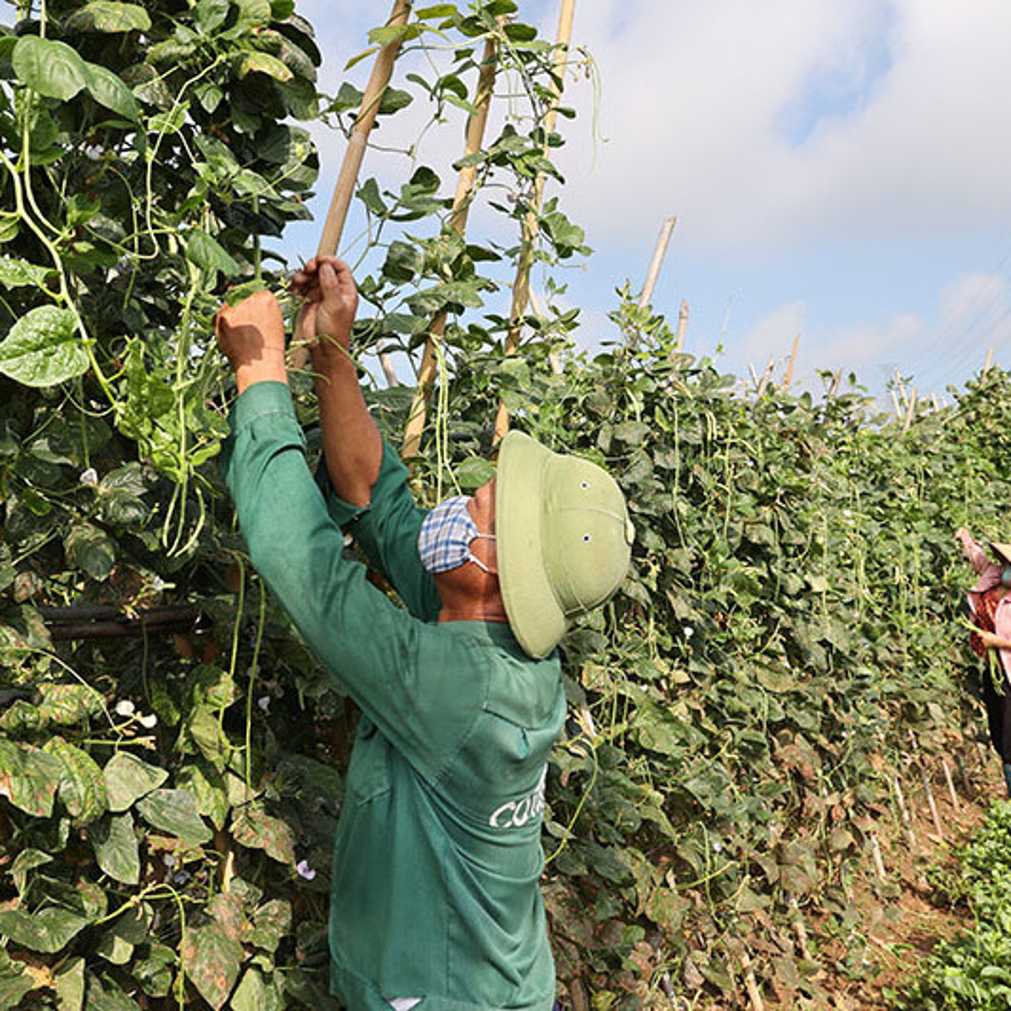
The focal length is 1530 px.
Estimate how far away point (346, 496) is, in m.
2.223
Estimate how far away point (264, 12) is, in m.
2.008
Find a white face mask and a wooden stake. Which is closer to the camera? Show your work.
White face mask: at (450, 537), depth ~ 205.5 cm
Wooden stake: at (461, 228), depth ~ 250.0 cm
Compare the depths: 205.5 < 250.0
Closer: white face mask
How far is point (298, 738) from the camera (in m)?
2.405
